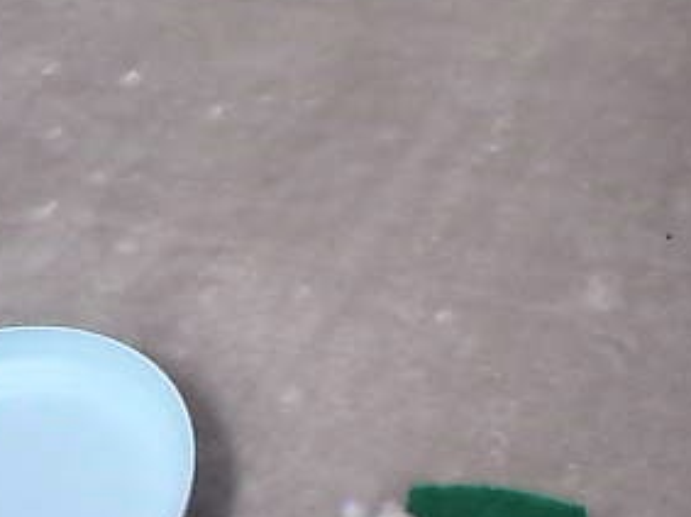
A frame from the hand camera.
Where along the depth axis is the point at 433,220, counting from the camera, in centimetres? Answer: 58.8 centimetres.
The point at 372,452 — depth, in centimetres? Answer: 47.3 centimetres.
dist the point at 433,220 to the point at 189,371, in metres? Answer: 0.156 metres.
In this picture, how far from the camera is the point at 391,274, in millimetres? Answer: 561 millimetres.
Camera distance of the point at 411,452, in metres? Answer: 0.469 metres.
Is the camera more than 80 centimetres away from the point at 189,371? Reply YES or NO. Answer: NO.
